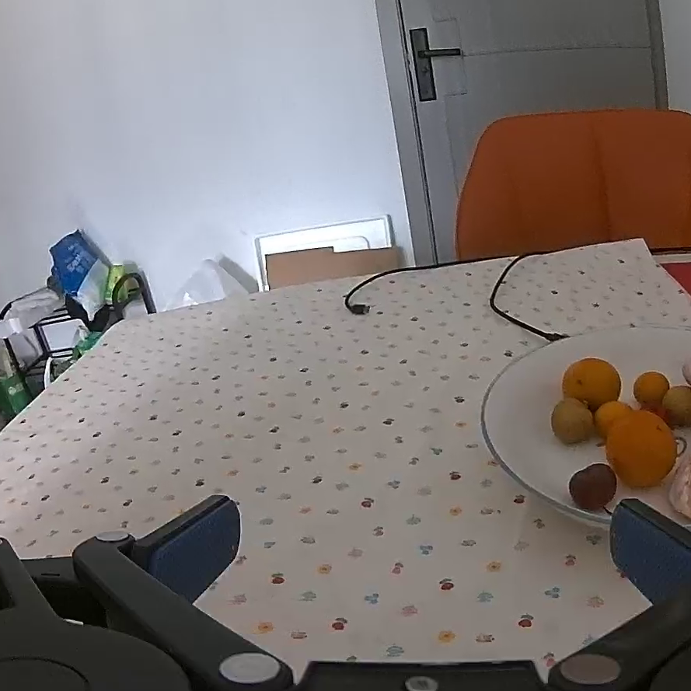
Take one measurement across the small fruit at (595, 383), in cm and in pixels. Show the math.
Actual size ≈ 3.7 cm
Edge pixels: (567, 369), (619, 396)
Apparent size = sqrt((619 - 567)^2 + (396 - 369)^2) = 59 px
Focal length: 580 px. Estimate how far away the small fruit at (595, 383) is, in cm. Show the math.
Distance = focal length * actual size / apparent size = 580 * 3.7 / 59 = 36.4 cm
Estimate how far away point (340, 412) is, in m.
0.43
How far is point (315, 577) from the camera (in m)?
0.28
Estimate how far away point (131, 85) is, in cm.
161.6
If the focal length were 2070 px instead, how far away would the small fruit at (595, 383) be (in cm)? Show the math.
Distance = focal length * actual size / apparent size = 2070 * 3.7 / 59 = 129.8 cm
